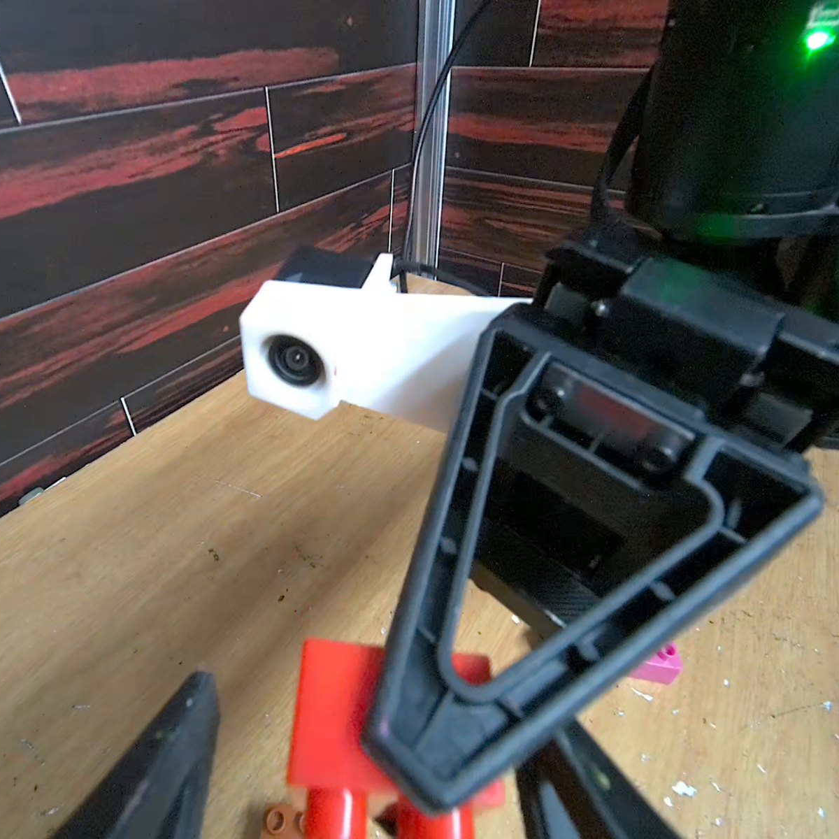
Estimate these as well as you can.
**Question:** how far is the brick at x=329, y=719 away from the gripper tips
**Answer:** 1.3 cm

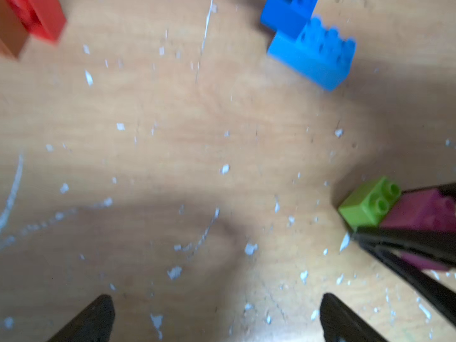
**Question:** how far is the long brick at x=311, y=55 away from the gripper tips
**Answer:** 17.4 cm

